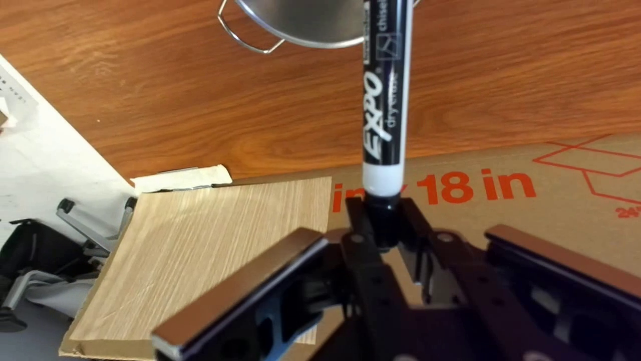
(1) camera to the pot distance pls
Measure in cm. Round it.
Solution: 18
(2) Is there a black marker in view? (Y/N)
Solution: Y
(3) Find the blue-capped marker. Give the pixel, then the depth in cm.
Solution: Not in view
